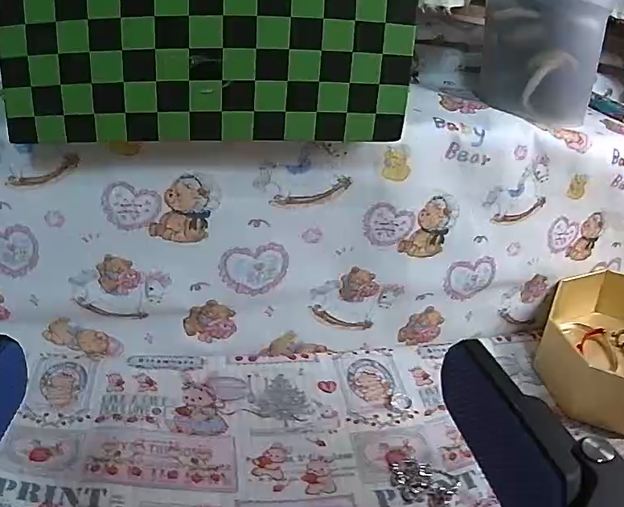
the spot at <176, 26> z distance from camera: 16.6 centimeters
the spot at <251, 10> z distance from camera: 16.9 centimeters
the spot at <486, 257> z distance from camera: 28.6 centimeters
